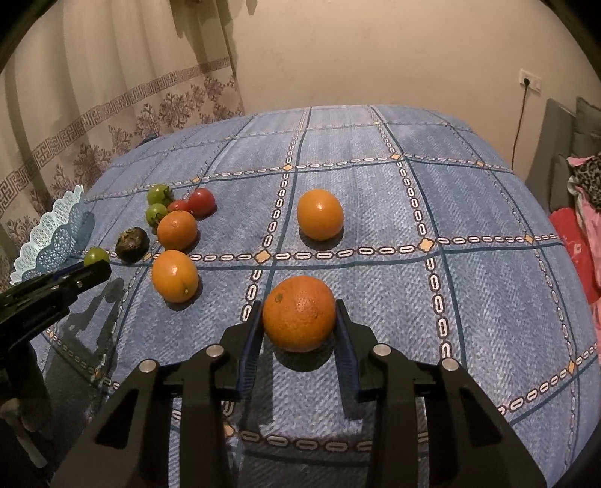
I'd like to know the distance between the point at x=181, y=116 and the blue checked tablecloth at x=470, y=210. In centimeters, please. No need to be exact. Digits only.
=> 85
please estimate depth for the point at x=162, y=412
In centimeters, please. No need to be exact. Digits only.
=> 5
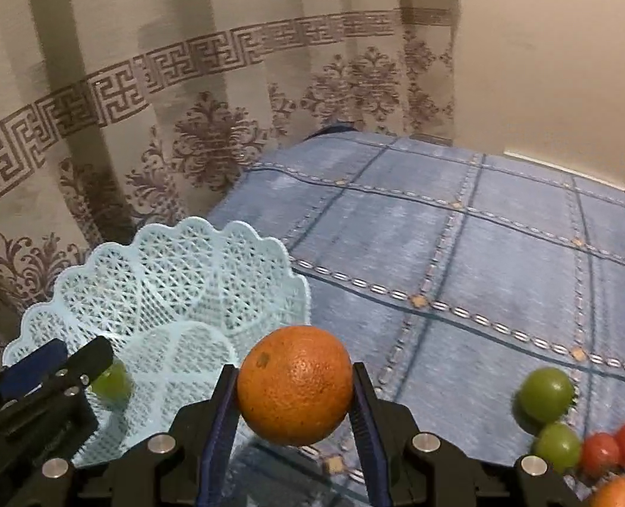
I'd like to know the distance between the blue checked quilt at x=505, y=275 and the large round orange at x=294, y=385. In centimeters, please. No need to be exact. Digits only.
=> 23
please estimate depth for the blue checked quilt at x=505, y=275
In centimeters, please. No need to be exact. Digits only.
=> 26
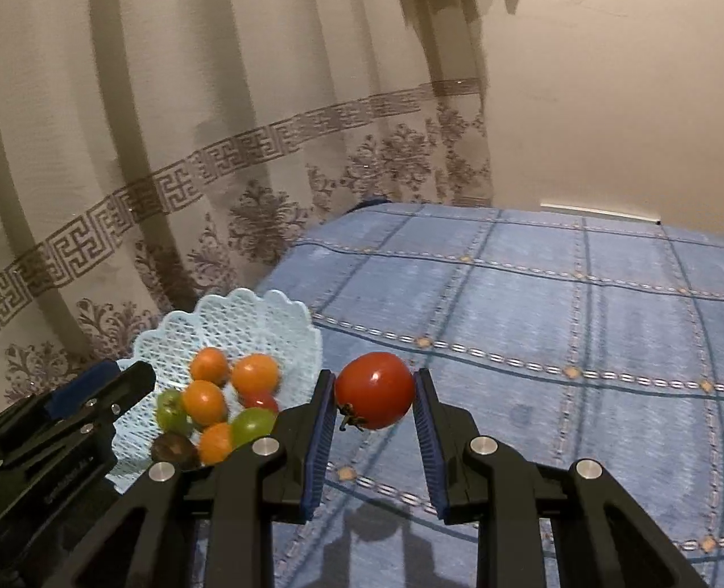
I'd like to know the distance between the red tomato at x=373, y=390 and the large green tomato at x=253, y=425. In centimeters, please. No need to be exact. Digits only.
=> 13
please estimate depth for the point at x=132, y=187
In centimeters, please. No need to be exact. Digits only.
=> 34
